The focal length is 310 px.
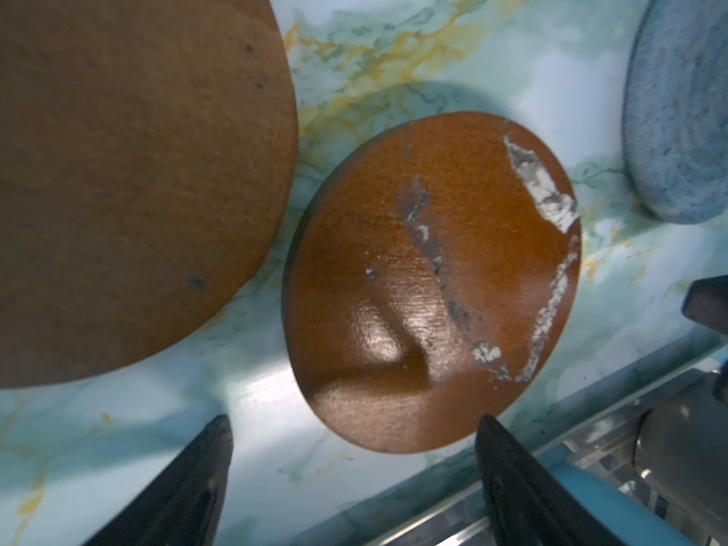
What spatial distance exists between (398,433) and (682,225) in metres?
0.166

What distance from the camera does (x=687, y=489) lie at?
183 mm

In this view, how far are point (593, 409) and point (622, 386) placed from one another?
0.070 ft

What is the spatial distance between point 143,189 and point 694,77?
7.48 inches

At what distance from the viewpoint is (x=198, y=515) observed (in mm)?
82

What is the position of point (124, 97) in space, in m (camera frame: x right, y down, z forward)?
(-0.048, -0.033, 0.057)

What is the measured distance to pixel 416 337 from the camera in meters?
0.104

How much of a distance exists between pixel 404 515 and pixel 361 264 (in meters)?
0.119

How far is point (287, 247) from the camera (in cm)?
9.0

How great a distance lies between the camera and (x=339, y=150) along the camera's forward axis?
8.6 centimetres

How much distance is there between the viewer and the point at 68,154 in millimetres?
57

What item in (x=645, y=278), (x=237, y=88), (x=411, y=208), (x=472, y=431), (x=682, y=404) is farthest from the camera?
(x=682, y=404)

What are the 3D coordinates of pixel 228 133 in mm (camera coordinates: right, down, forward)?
(-30, -29, 66)

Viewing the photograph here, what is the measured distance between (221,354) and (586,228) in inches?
5.74

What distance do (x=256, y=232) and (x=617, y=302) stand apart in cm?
17.0

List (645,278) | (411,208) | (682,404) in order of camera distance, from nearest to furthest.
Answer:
(411,208) < (645,278) < (682,404)

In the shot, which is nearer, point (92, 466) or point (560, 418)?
point (92, 466)

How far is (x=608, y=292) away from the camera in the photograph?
0.150 metres

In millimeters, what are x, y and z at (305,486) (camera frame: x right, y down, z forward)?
(-22, 74, 119)

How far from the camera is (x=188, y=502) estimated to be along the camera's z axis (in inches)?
2.95

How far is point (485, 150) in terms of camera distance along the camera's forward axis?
0.089m

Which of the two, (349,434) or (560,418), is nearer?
(349,434)
